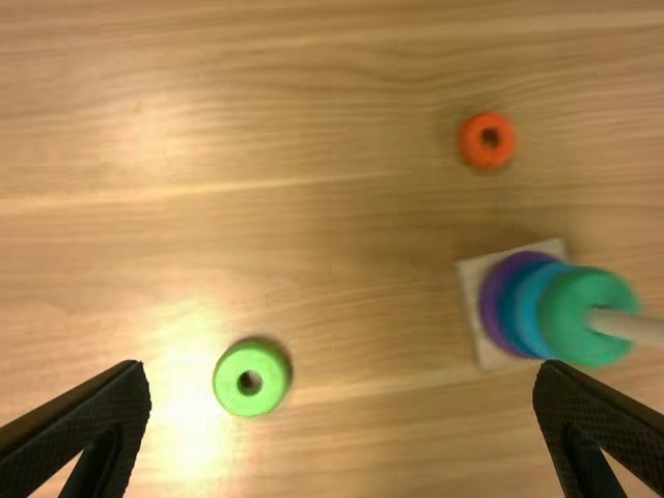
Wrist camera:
Say the depth of the surface at x=372, y=228.
A. 313 mm B. 203 mm
A. 313 mm
Please tell me the depth of the surface at x=146, y=209 as seen from the camera.
A. 296 mm B. 174 mm C. 504 mm D. 102 mm
A. 296 mm
Camera-to-surface at x=588, y=121 range?
A. 1011 mm B. 334 mm C. 483 mm D. 699 mm
B. 334 mm
What's the depth to the surface at x=438, y=369?
A. 475 mm B. 1074 mm C. 316 mm D. 714 mm
C. 316 mm
Does the gap between the lens and the surface at x=169, y=410 exceed 200 mm?
A. No B. Yes
B. Yes
Depth reading at the surface at x=554, y=25?
A. 332 mm B. 616 mm
A. 332 mm
Find the distance between the surface at x=535, y=482 and the camera.
A. 527 mm B. 864 mm C. 321 mm
C. 321 mm
